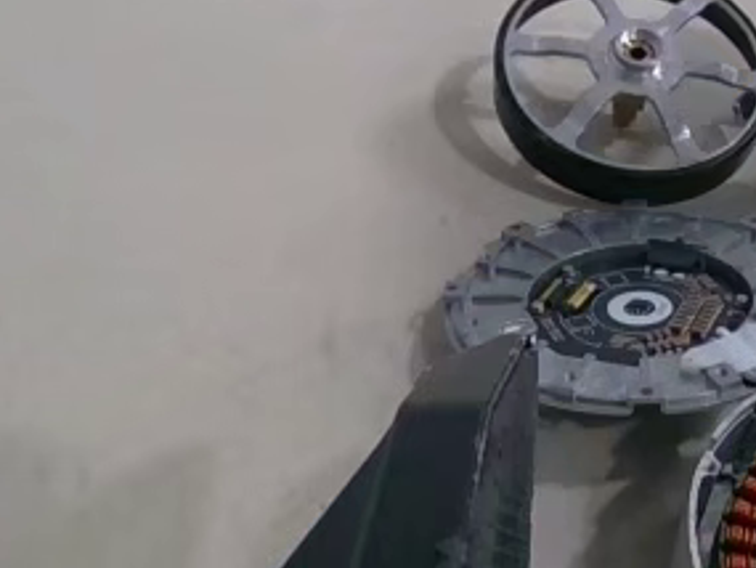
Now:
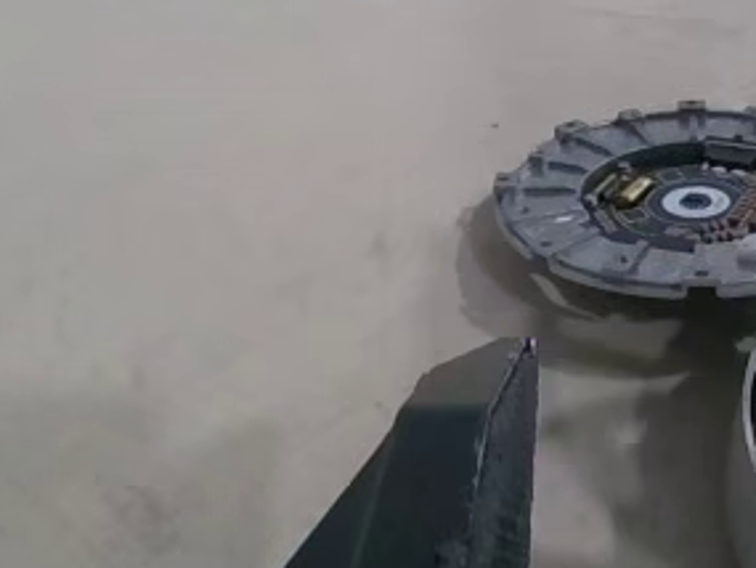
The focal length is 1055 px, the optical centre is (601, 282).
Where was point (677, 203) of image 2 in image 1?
[621, 309]
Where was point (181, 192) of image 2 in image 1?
[127, 286]
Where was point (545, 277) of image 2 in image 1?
hidden
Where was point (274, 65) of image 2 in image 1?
[222, 156]
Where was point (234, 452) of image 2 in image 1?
[178, 555]
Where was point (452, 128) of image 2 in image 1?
[398, 224]
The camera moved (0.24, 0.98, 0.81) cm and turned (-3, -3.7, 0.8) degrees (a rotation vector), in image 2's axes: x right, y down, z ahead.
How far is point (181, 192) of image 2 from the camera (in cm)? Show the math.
In image 1: (127, 286)
Lens distortion: small
Without the rotation = (127, 286) rotated by (3, 3.7, -0.8) degrees = (206, 237)
Disparity in y = 237 - 192 = 45 px
Pixels from centre = 237 - 282 = -45 px
Depth = (focal length * move down - pixels from centre * move ahead) / disparity = (1055 * 0.98 - (-45) * 0.81) / 45 = (1033.9 - (-36.45)) / 45 = 1070.35 / 45 = 23.8 cm
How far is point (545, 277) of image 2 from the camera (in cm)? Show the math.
In image 1: hidden, so can't triangulate
Depth by eye ≈ 22.6 cm
